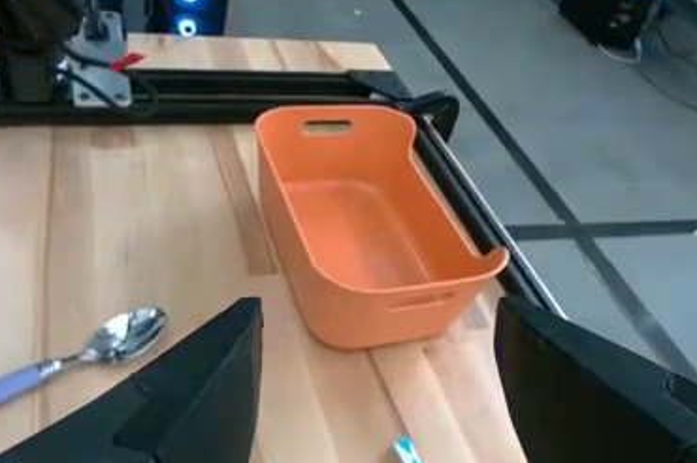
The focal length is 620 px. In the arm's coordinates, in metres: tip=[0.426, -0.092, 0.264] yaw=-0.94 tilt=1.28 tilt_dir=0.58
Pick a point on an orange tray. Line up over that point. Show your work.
Orange tray: pixel (387, 273)
Going straight down, the gripper lands: below the image
Error right in the image: about 0.077 m
Error up in the image: about 0.293 m
Image right, in the arm's axes = (cos(yaw), sin(yaw)) = (cos(-0.94), sin(-0.94)) = (0.590, -0.808)
Image up, in the arm's axes = (-sin(yaw), cos(yaw)) = (0.808, 0.590)
Move = error right * image right + error up * image up = 0.077 * (0.590, -0.808) + 0.293 * (0.808, 0.590) = (0.282, 0.111) m
Goal = tip + move = (0.426, -0.092) + (0.282, 0.111) = (0.708, 0.019) m
Distance to move = sqrt(0.282^2 + 0.111^2) = 0.303 m
Lined up already (within 0.02 m)? 0.303 >= 0.02, so no
